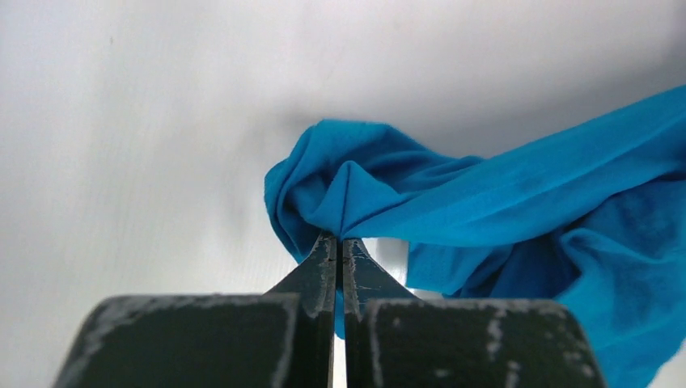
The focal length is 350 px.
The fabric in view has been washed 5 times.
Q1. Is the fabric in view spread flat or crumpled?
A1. The fabric is crumpled and folded.

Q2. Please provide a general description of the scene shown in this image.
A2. A black two-fingered gripper extends from the bottom of the view, with its tips closed on a piece of blue fabric. The fabric is bunched and folded, extending toward the right side of the image. The surface behind it is plain and whitish-grey.

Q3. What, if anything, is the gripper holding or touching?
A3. A blue cloth

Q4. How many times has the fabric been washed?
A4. 5 times

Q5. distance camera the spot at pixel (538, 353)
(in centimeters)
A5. about 3.1 centimetres

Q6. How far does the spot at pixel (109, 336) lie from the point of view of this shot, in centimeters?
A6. about 3.2 centimetres

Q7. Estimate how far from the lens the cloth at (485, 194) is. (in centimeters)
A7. about 16.4 centimetres

